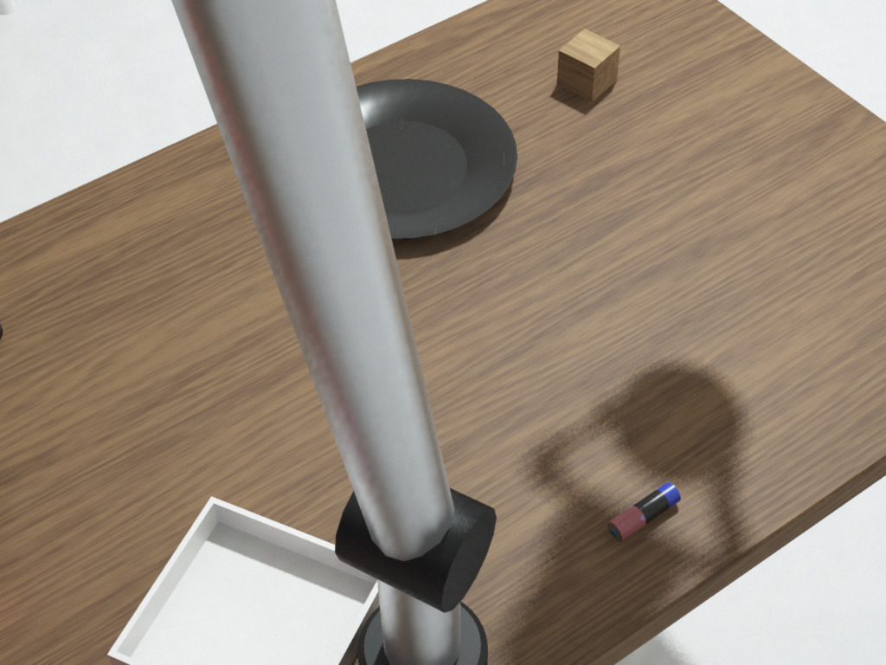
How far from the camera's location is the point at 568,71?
1.151 m

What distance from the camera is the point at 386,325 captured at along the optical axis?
512 mm

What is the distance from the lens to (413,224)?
3.451 ft

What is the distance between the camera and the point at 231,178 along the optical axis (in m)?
1.104

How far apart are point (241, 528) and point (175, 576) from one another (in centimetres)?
5.3

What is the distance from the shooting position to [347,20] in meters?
2.227

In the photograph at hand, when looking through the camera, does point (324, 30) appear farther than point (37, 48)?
No

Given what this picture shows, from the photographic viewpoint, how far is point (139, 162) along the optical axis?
3.666ft

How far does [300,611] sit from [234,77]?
1.727 ft

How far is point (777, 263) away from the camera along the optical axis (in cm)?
103.7

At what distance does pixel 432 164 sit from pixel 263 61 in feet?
2.384

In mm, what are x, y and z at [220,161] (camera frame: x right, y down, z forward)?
(-177, -135, 1117)

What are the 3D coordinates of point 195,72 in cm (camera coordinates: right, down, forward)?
(-37.9, -39.7, 215.2)

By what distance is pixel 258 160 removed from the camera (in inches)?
16.54

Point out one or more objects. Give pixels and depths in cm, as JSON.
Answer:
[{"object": "block", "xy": [587, 65], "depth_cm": 113.1}, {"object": "plate", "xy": [435, 154], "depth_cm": 111.2}]

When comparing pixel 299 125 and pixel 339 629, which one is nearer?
pixel 299 125

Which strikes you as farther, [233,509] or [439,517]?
[233,509]

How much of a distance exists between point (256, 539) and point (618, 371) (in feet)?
0.899
